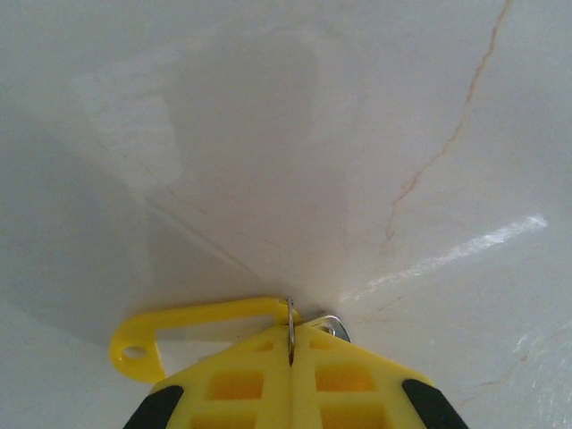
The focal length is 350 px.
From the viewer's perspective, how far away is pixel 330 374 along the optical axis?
72 millimetres

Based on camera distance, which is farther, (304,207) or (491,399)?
(491,399)

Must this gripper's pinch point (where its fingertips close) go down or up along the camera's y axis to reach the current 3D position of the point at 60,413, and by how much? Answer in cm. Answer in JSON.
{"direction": "down", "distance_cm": 2.0}

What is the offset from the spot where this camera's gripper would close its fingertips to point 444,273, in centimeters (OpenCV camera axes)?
(4.1, -1.9, 0.1)

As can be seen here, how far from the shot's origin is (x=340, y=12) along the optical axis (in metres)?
0.07

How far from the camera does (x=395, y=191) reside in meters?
0.09

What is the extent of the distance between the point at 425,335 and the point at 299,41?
0.280ft

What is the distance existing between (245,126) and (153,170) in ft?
0.07

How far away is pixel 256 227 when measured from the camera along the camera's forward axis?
0.09 m

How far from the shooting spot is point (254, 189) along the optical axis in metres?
0.08

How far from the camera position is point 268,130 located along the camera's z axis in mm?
78

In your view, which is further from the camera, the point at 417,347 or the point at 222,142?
the point at 417,347

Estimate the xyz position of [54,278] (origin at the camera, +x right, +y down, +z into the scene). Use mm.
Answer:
(-56, 15, 83)

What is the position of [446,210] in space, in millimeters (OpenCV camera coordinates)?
(41, -1, 89)

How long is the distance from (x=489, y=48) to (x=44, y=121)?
97 millimetres

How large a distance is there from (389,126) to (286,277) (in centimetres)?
4.4

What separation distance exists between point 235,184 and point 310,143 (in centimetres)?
1.9

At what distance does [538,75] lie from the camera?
80 mm

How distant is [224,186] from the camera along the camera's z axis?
81 millimetres

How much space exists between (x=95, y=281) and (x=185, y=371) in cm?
3.4

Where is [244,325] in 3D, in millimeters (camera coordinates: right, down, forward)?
(-11, 29, 92)

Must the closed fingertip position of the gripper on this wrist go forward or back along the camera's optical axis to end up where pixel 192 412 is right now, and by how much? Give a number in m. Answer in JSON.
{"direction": "back", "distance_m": 0.037}

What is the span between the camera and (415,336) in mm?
101

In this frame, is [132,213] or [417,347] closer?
[132,213]

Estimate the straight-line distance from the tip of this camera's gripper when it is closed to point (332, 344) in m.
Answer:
0.02
